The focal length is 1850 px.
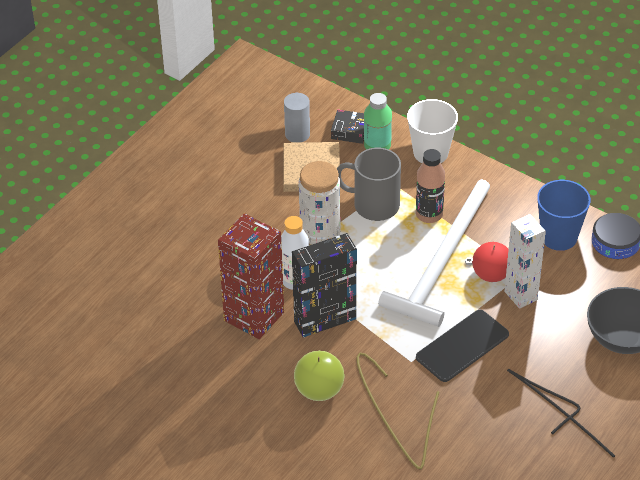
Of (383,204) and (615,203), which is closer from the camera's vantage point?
(383,204)

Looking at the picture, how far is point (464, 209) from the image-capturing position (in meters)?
3.245

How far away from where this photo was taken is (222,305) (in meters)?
3.135

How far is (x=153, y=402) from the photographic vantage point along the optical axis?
299.7 cm

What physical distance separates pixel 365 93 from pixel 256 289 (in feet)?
6.101

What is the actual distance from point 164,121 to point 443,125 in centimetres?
52.1

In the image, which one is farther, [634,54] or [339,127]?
[634,54]

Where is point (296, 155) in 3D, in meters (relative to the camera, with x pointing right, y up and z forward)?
(-0.043, 0.153, 3.347)

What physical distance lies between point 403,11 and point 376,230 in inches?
72.85

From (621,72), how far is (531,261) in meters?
1.888

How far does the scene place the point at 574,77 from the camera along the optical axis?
4.808 meters

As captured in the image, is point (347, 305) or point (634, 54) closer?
point (347, 305)

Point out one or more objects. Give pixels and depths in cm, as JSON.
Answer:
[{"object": "jar", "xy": [319, 201], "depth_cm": 313.4}, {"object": "box", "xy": [348, 126], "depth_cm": 338.9}]

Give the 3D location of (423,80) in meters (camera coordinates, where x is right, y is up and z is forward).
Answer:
(0.269, 0.415, 4.807)

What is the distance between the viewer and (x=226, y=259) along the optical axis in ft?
9.789

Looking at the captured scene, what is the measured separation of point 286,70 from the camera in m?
3.531

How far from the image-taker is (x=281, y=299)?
10.133ft

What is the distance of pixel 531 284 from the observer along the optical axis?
3091 mm
